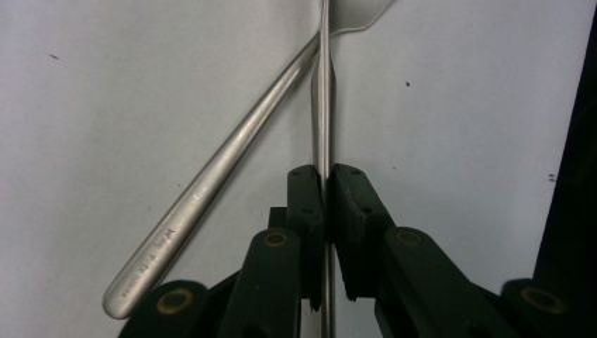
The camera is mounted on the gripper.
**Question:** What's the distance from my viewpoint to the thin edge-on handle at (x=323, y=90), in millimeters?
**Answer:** Its depth is about 112 mm.

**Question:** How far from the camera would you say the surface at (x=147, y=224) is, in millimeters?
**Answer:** Roughly 112 mm from the viewpoint.

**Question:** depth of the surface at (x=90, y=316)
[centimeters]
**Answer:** The depth is 11.1 cm.

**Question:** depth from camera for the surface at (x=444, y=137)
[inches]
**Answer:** Close to 4.5 in.

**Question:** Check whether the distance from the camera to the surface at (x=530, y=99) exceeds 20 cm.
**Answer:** No

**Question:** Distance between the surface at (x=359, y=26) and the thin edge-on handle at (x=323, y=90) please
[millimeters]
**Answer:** About 29 mm apart.

